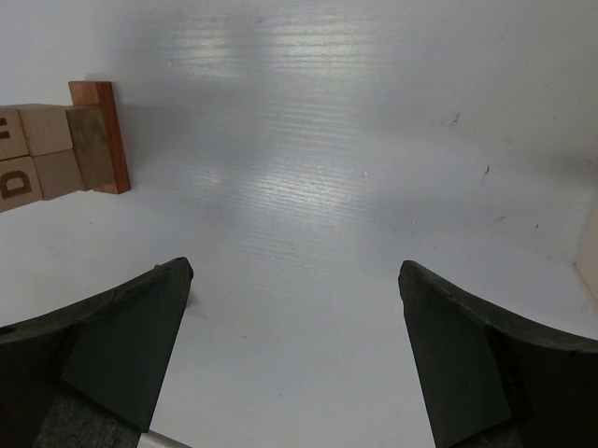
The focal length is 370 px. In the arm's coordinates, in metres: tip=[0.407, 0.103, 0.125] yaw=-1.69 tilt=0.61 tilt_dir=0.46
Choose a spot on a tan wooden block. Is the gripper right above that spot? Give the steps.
Tan wooden block: pixel (59, 176)
Spot straight below the gripper: (360, 192)
Error right in the image ≈ -0.197 m
Error up in the image ≈ 0.009 m
Image right, in the arm's axes = (cos(yaw), sin(yaw)) = (cos(-1.69), sin(-1.69)) = (-0.119, -0.993)
Image up, in the arm's axes = (-sin(yaw), cos(yaw)) = (0.993, -0.119)
Move = error right × image right + error up × image up = -0.197 × (-0.119, -0.993) + 0.009 × (0.993, -0.119) = (0.032, 0.195) m
New position = tip + move = (0.407, 0.103) + (0.032, 0.195) = (0.439, 0.298) m
Distance to move = √(0.032² + 0.195²) = 0.198 m
Lined up (within 0.02 m)? 0.198 ≥ 0.02, so no
